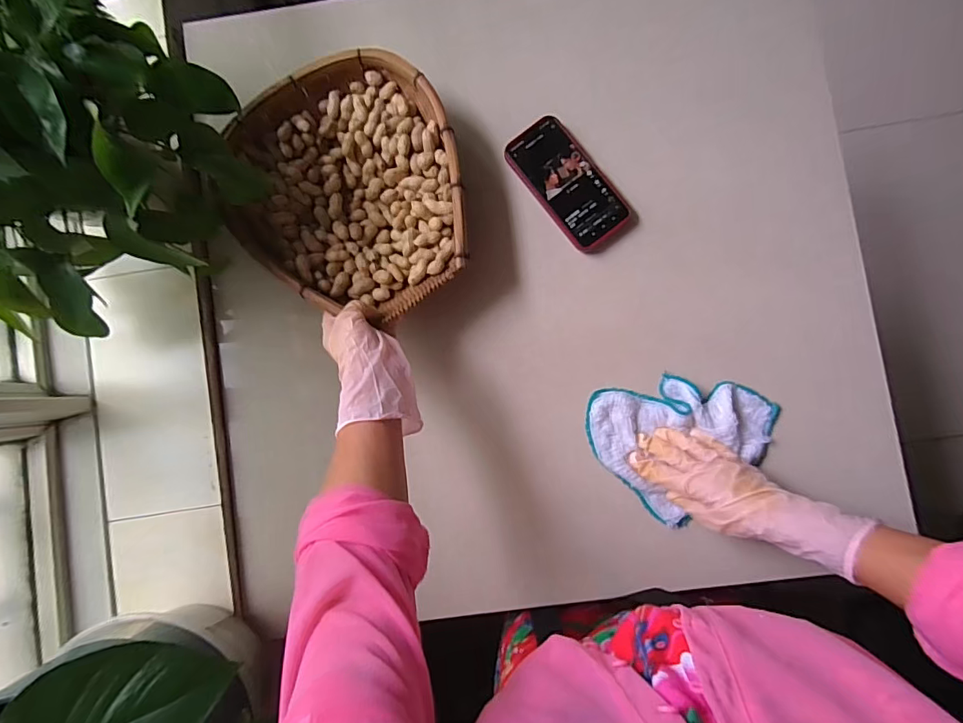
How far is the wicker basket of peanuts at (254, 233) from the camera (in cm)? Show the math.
Opposite edges: (378, 48), (378, 321)
Actual size across the line of sight ≈ 32.0 cm
Size in pixels = 321 - 48 = 273 px
Focal length ≈ 470 px
Depth = focal length · actual size / size in pixels = 470 · 32.0 / 273 = 55.1 cm
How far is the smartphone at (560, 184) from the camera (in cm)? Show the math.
Opposite edges: (524, 129), (612, 238)
Actual size across the line of sight ≈ 17.0 cm
Size in pixels = √((612 - 524)² + (238 - 129)²) = 140 px
Depth = focal length · actual size / size in pixels = 470 · 17.0 / 140 = 57.1 cm
